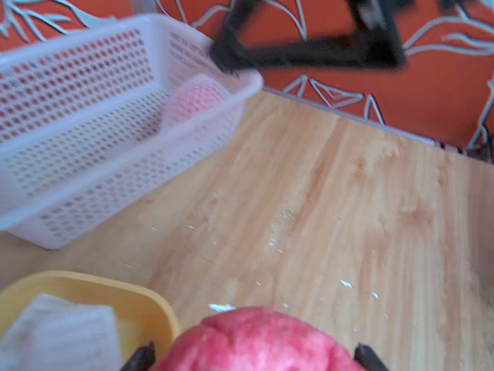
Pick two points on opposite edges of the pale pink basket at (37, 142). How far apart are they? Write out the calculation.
Physical span ≈ 24.3 cm
Opposite edges: (61, 37), (113, 214)
Span in the image = √((113 - 61)² + (214 - 37)²) = 184 px
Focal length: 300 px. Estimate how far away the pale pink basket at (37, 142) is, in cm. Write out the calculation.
Distance from the camera = focal length · physical span / span in the image = 300 · 24.3 / 184 = 39.6 cm
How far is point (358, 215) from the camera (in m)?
0.403
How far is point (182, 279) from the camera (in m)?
0.333
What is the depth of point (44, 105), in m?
0.410
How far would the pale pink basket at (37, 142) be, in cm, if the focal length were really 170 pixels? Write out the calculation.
Distance from the camera = focal length · physical span / span in the image = 170 · 24.3 / 184 = 22.5 cm
